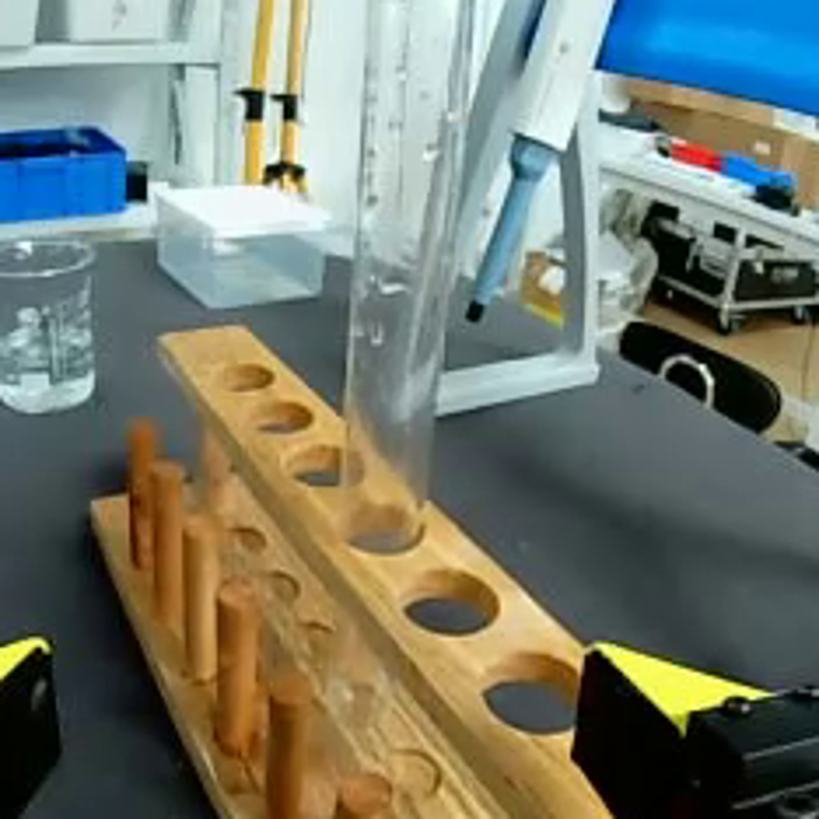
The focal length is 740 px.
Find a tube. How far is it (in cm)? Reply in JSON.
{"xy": [421, 22], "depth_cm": 11.8}
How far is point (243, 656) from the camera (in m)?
0.174
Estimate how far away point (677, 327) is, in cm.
296.4
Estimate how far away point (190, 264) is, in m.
0.563
